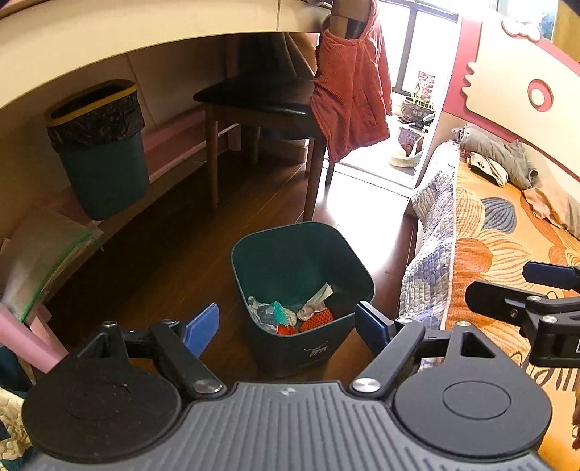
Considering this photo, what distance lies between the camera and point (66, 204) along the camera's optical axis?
0.542 metres

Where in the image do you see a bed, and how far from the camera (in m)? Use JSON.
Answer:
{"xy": [508, 236], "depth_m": 0.395}

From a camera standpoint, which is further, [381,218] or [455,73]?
[381,218]

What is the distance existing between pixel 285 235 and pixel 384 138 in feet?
1.266

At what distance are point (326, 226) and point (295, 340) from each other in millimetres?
241

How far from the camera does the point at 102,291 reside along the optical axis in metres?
0.696

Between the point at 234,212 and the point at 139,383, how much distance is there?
972 mm

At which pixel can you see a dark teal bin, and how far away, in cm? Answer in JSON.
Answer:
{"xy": [303, 261], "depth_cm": 61.9}

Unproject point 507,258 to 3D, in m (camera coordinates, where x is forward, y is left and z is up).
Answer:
(0.356, -0.382, -0.025)

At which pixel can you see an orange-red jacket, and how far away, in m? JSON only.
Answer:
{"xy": [353, 87], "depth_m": 0.575}

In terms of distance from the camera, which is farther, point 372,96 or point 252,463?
point 372,96

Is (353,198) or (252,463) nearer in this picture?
(252,463)

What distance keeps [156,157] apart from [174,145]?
0.088m

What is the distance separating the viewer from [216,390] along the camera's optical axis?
5.9 centimetres

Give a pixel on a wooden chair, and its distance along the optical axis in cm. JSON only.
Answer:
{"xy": [261, 109], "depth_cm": 65.7}

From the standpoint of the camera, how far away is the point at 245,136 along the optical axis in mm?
1261

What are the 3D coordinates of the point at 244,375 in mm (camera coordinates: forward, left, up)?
(593, 106, -318)

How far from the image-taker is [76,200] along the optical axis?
55.8 centimetres

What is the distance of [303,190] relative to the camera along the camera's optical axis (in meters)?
1.133

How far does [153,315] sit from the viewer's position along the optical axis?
0.675 m

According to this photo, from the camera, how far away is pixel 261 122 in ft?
2.257
